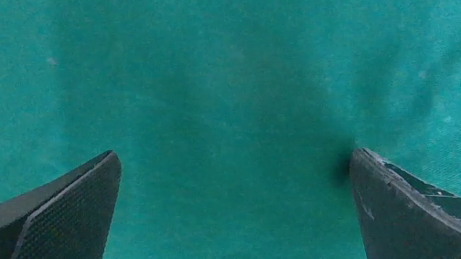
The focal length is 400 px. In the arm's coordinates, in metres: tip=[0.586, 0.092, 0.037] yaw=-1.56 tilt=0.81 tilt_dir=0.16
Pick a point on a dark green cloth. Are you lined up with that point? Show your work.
Dark green cloth: at (414, 44)
Going straight down, the gripper lands at: (238, 154)
Gap right in the image ≈ 0.066 m
Gap up in the image ≈ 0.042 m
Image right, in the arm's axes = (cos(yaw), sin(yaw)) = (cos(-1.56), sin(-1.56)) = (0.011, -1.000)
Image up, in the arm's axes = (-sin(yaw), cos(yaw)) = (1.000, 0.011)
Move = gap right × image right + gap up × image up = 0.066 × (0.011, -1.000) + 0.042 × (1.000, 0.011) = (0.043, -0.066) m
Goal = tip + move = (0.586, 0.092) + (0.043, -0.066) = (0.629, 0.026) m
Distance to move = √(0.043² + (-0.066)²) = 0.079 m
Lined up (within 0.02 m)? 0.079 ≥ 0.02, so no
